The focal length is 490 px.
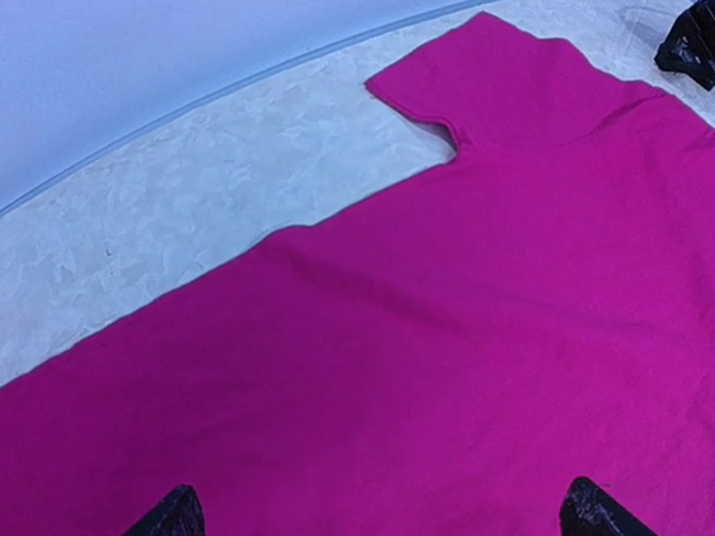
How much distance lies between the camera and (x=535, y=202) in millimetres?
304

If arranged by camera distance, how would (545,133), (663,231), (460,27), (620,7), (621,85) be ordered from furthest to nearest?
(620,7), (460,27), (621,85), (545,133), (663,231)

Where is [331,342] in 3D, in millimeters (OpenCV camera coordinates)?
(-14, 40, 264)

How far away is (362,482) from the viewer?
227mm

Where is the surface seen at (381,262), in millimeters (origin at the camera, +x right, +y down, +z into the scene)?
(14, -3, 285)

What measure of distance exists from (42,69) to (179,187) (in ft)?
0.467

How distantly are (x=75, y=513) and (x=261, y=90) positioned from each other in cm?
32.7

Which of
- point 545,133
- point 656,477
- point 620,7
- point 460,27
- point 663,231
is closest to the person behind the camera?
point 656,477

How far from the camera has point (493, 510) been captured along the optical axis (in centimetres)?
21.7

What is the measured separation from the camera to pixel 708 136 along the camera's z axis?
0.327 metres

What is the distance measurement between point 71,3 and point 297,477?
1.088 ft

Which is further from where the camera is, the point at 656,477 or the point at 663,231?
the point at 663,231

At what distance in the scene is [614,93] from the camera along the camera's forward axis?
361 mm

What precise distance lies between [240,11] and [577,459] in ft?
1.274

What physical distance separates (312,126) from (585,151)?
20.2cm

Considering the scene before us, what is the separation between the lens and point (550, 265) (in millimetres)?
281

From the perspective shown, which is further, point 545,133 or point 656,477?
point 545,133

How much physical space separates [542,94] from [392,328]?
0.234 metres

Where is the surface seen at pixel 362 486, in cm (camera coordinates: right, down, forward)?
(0.2, 10.8, 22.6)

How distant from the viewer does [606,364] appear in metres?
0.249

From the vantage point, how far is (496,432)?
9.28 inches

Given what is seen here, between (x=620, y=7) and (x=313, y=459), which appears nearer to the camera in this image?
(x=313, y=459)

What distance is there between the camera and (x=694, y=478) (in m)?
0.211
